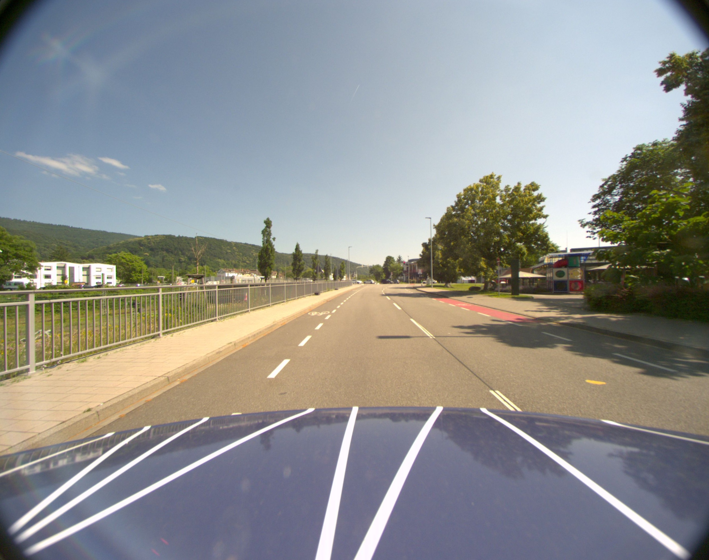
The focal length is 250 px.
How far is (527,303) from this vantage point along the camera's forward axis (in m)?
15.0

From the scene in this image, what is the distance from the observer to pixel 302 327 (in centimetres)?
906

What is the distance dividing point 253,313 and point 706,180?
642 inches

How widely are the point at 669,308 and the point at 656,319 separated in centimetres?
78

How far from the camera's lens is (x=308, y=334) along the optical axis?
305 inches

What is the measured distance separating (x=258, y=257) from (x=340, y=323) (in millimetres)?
10447

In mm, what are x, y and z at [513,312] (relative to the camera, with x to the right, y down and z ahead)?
(7296, 1399, 11528)

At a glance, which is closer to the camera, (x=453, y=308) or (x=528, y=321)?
(x=528, y=321)

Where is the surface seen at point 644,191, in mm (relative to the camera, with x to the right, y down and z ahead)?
(14589, -4611, 12603)

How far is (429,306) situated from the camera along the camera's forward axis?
14.8 metres

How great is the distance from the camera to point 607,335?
22.0 ft

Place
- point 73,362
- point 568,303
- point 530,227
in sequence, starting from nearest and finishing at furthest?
point 73,362 < point 568,303 < point 530,227

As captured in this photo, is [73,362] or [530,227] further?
[530,227]

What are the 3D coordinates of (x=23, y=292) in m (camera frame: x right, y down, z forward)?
(-74.84, 2.13, 55.98)

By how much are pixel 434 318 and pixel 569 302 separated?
12.7 metres

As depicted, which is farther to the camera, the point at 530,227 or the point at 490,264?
the point at 490,264

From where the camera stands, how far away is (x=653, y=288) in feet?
31.1

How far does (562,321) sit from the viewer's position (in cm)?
915

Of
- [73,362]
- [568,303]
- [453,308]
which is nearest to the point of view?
[73,362]

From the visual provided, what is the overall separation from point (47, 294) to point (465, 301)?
3571 inches

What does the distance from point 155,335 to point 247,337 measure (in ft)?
7.23

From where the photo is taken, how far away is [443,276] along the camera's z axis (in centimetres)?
4319

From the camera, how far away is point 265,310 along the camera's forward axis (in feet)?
42.4
